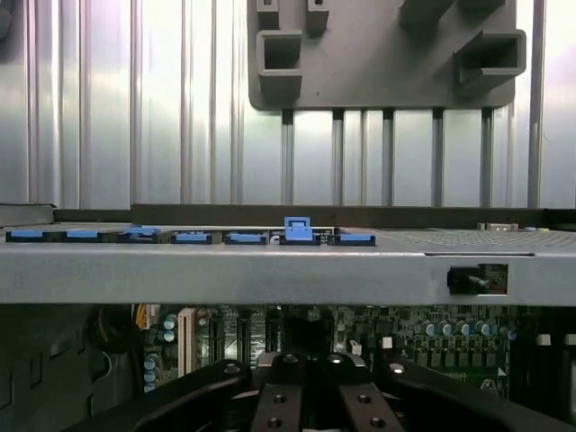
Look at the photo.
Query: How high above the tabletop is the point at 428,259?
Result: 16.9 cm
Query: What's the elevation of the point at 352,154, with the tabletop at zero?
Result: 0.0 cm
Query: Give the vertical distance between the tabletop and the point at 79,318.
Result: 8.5 cm
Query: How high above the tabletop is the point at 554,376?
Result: 2.3 cm
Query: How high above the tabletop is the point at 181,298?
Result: 16.9 cm
